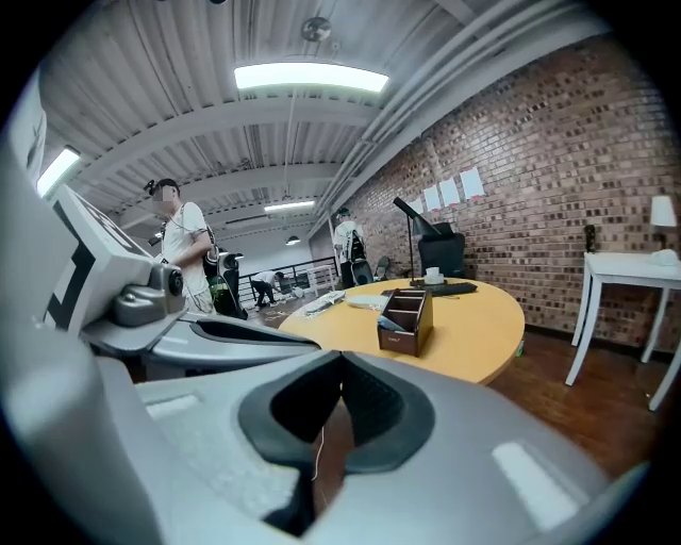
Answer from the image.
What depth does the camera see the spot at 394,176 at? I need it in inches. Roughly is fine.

91 in

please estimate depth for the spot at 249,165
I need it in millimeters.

2475 mm

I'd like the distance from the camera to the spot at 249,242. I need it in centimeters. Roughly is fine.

465 cm

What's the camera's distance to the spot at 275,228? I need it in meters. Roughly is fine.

4.87 m

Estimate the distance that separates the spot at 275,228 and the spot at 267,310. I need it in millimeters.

2648 mm

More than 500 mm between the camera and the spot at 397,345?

no

